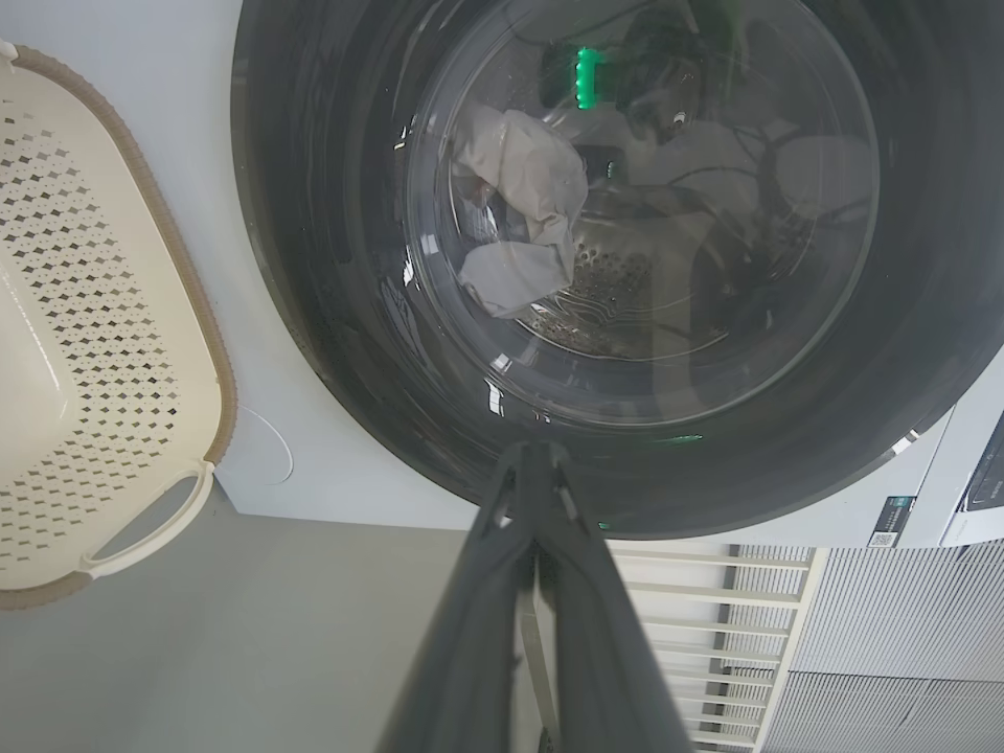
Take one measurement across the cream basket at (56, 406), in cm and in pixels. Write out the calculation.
Actual size ~ 30.0 cm
Endpoints: (56, 63), (56, 597)
Size in pixels = 597 - 63 = 534 px
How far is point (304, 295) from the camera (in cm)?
32.5
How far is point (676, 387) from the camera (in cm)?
37.1
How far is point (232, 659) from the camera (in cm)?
54.6
